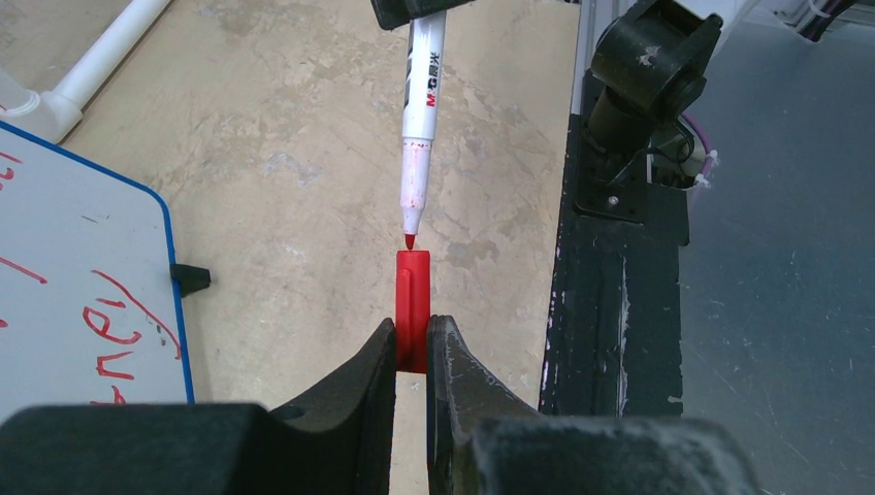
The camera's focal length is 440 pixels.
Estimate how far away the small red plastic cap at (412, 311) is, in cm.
13.6
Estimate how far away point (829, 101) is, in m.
0.519
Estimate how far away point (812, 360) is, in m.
0.372
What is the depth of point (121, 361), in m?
0.275
